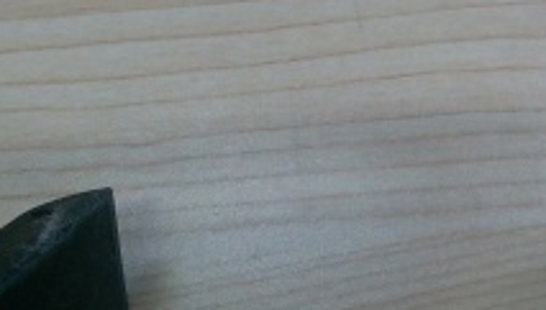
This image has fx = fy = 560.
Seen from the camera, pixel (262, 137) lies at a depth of 0.116 m.
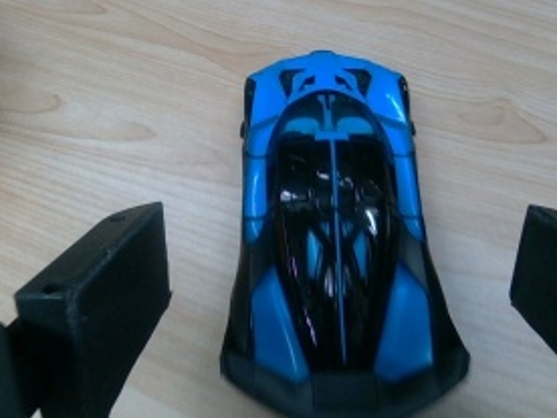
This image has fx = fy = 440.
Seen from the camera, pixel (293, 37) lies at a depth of 0.223 m.
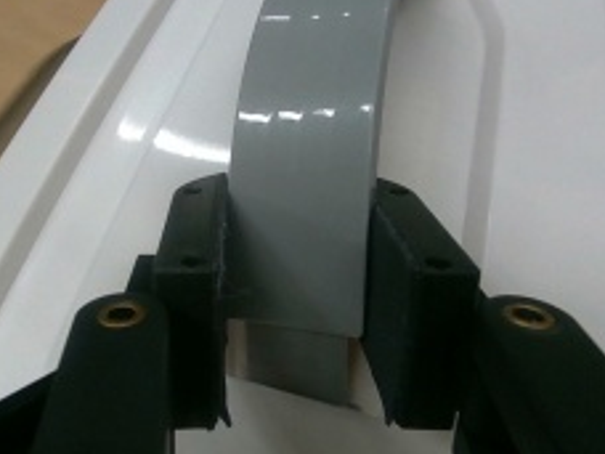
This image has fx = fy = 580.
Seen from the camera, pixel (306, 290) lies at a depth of 0.104 m.
